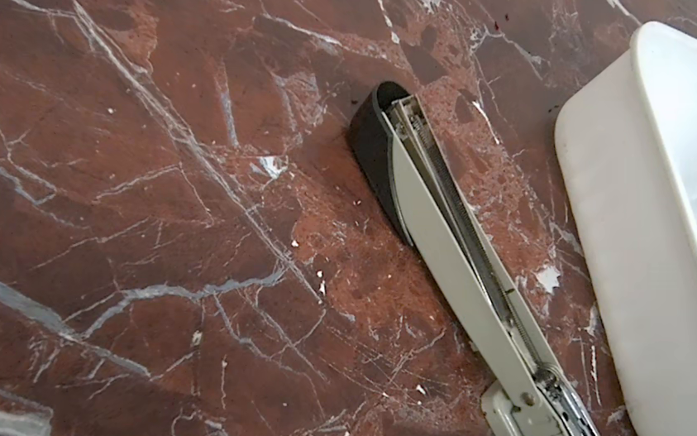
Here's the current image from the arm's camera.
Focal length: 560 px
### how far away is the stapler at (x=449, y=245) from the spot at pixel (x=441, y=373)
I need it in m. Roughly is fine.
Around 0.05 m.

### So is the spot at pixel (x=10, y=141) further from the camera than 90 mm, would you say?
yes

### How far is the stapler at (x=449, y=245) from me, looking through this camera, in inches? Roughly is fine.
Around 10 in.

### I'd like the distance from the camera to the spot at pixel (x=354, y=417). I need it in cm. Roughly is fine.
It's 21 cm away.

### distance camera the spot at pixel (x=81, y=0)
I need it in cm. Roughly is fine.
Estimated at 22 cm.

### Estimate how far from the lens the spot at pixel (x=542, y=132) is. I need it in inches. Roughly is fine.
Somewhere near 15 in.

